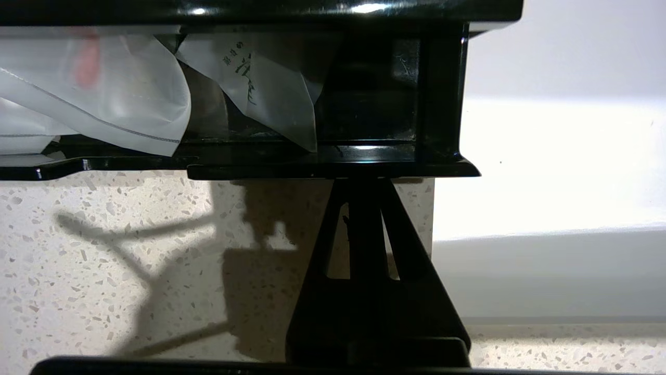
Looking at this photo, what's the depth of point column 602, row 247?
Approx. 10.7 inches
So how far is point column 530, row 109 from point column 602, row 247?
Approx. 5.0 inches
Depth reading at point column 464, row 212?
Approx. 11.6 inches
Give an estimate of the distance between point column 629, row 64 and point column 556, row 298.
Approx. 8.1 inches
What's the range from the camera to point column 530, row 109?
Approx. 10.9 inches
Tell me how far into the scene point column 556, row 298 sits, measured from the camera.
Approx. 8.4 inches
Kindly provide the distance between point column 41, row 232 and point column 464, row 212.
Approx. 11.4 inches
